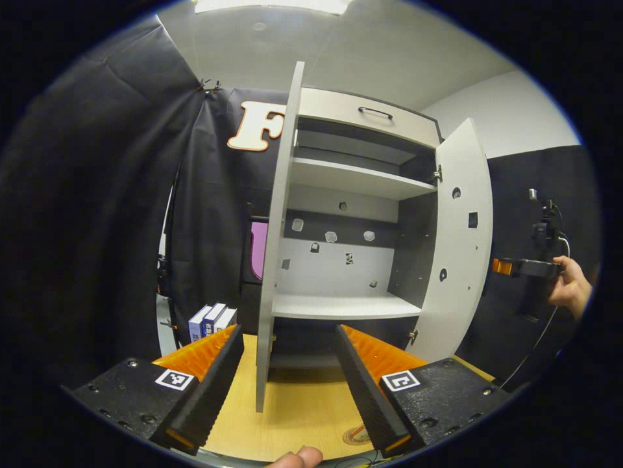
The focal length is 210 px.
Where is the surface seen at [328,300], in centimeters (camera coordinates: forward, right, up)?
(63.5, 5.7, -24.2)

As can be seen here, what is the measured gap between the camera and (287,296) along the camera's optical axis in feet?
2.087

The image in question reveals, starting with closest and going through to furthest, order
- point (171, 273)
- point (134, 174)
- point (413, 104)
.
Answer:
point (134, 174)
point (171, 273)
point (413, 104)

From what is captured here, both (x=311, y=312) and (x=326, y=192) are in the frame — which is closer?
(x=311, y=312)

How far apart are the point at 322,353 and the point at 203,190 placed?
2.694 feet

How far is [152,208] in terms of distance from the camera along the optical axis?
59.4 centimetres

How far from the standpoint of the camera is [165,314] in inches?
27.44

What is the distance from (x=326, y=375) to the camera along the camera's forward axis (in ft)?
1.936

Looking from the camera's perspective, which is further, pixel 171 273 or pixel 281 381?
pixel 171 273

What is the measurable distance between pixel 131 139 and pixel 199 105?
469 mm

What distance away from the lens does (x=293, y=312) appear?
0.492 meters

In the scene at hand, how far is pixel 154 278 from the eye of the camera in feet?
2.029

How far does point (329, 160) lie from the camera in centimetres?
76.3

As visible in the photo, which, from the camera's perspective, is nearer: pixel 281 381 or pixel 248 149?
pixel 281 381

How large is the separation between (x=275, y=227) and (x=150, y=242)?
0.658 metres

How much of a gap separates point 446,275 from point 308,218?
51.0 cm

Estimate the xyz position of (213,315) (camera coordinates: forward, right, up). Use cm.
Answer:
(53.1, -29.2, -28.1)

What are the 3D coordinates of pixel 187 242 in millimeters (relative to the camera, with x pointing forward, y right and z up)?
(716, -487, -38)

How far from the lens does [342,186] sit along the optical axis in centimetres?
70.4

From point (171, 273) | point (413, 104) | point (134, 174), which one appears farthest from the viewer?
point (413, 104)

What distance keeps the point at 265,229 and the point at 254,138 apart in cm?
44.5

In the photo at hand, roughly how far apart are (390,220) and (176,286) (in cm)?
92.9

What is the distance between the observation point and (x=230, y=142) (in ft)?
2.486
